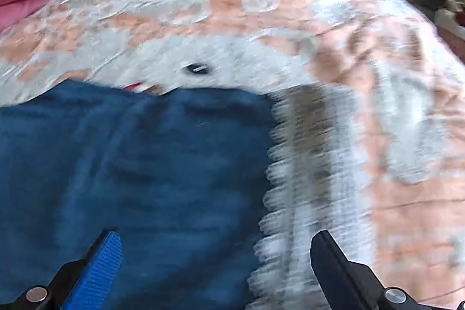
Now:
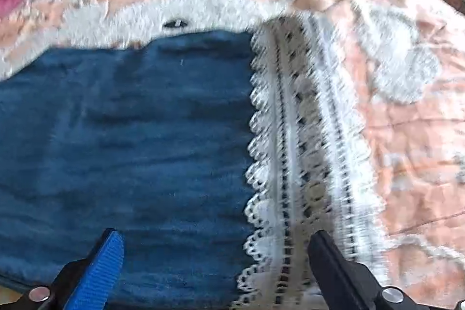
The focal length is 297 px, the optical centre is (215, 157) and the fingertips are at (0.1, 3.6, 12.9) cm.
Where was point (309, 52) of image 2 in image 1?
[328, 129]
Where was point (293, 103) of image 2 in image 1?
[308, 182]
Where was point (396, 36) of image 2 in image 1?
[410, 106]
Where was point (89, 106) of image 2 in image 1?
[109, 159]
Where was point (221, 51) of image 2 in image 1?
[243, 116]
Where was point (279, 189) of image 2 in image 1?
[285, 263]
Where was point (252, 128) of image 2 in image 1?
[265, 204]
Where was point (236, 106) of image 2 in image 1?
[253, 179]
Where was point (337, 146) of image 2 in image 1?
[346, 229]
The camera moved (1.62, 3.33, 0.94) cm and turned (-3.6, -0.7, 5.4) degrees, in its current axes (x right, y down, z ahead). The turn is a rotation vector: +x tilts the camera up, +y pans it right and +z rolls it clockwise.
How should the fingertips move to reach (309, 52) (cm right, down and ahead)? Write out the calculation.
Same point in image 1: (328, 129)
Lens distortion: too large to triangulate
Estimated depth ~ 18.8 cm
Right of the camera ~ 6.4 cm
Down from the camera ~ -7.2 cm
From the fingertips = (right, down, depth) - fingertips = (6.4, -7.2, 18.8) - (0.1, 3.6, 12.9) = (6.3, -10.8, 5.9) cm
Between the fingers? no
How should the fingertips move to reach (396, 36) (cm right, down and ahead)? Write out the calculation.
Same point in image 1: (410, 106)
Lens distortion: too large to triangulate
Estimated depth ~ 24.1 cm
Right of the camera ~ 18.2 cm
Down from the camera ~ -12.2 cm
From the fingertips = (right, down, depth) - fingertips = (18.2, -12.2, 24.1) - (0.1, 3.6, 12.9) = (18.1, -15.8, 11.2) cm
Between the fingers? no
